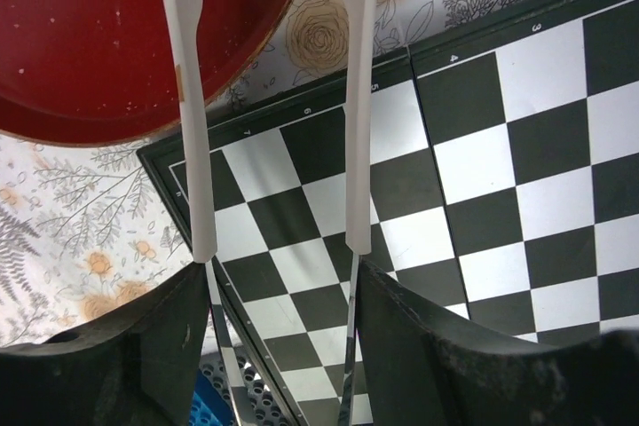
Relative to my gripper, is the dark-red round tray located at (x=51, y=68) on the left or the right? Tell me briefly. Left for the dark-red round tray located at (x=51, y=68).
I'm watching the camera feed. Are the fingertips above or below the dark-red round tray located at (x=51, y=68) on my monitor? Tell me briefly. In the camera image, the fingertips are below the dark-red round tray located at (x=51, y=68).
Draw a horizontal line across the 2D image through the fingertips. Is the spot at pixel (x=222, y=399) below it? Yes.
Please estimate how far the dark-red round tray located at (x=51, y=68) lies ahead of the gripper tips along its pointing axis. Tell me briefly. 5.2 inches along the approach axis.
